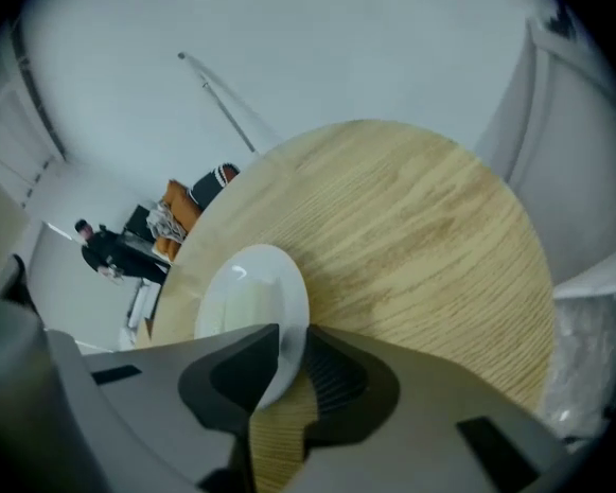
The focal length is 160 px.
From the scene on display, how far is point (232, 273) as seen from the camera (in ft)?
0.527

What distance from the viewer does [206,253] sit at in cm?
25.2

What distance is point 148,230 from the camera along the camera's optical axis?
5.094 ft

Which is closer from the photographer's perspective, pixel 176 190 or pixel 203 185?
pixel 203 185

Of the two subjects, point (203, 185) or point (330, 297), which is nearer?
point (330, 297)

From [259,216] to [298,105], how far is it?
1.739ft

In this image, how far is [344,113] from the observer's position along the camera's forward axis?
0.466 metres

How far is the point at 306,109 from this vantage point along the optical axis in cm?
47.7

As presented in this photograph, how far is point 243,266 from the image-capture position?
0.156 m

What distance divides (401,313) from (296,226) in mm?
121

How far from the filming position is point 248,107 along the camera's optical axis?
48.8 cm

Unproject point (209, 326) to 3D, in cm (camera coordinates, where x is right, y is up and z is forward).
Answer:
(-10.8, -8.9, 14.8)

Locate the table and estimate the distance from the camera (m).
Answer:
(411, 225), 0.105 m

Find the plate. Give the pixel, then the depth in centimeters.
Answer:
(249,293), 14.7 centimeters

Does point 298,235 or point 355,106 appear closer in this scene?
point 298,235

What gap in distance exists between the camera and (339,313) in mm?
103

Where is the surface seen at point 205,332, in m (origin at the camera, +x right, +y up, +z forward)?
(-0.114, -0.097, 0.146)

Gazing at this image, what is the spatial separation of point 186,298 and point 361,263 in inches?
10.93

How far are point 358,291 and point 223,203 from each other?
34.1 cm
